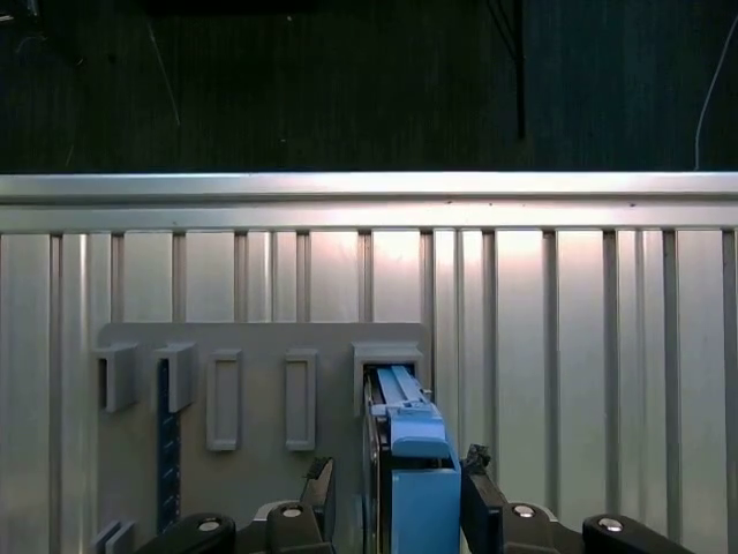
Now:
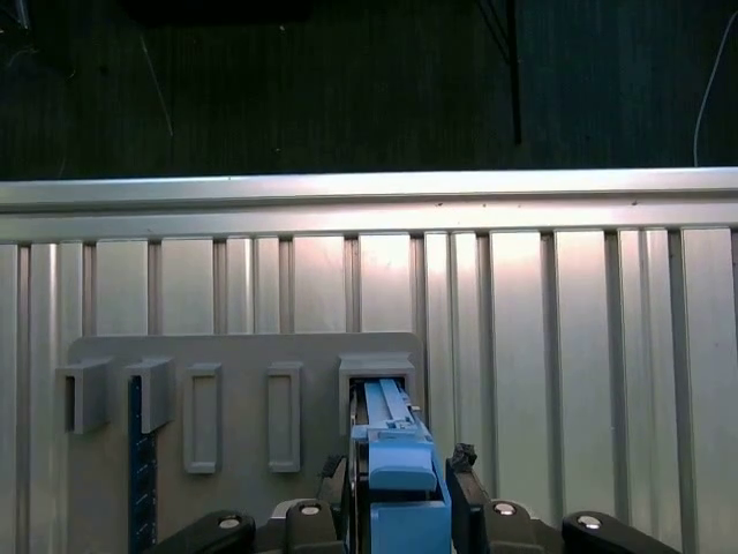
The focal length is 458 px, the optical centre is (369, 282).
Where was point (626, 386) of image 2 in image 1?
[620, 377]
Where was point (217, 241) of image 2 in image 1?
[238, 234]
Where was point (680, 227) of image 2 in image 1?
[675, 229]
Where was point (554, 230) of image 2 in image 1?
[555, 229]
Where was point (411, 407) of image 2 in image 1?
[423, 391]
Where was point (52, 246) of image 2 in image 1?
[82, 236]
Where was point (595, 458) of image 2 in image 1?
[589, 444]
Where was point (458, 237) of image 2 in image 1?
[465, 234]
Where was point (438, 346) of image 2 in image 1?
[445, 337]
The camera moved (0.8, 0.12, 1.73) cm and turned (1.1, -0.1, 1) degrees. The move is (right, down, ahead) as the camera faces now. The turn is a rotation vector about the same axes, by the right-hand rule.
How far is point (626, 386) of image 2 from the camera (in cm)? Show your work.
Match in image 1: (620, 377)
Lens distortion: small
Without the rotation = (620, 377) rotated by (-1.1, 0.1, -1) degrees = (624, 382)
Disparity in y = 382 - 386 = -4 px, too small to triangulate
Depth ≈ 27.3 cm
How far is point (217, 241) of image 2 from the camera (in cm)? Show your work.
Match in image 1: (238, 234)
Lens distortion: small
Without the rotation = (238, 234) rotated by (-1.1, 0.1, -1) degrees = (238, 245)
Disparity in x = 238 - 217 = 21 px
Pixels from centre = 238 - 369 = -131 px
Depth = (focal length * move right - pixels from centre * move ahead) / disparity = (458 * 0.8 - (-131) * 1.73) / 21 = (366.4 - (-226.63)) / 21 = 593.03 / 21 = 28.2 cm
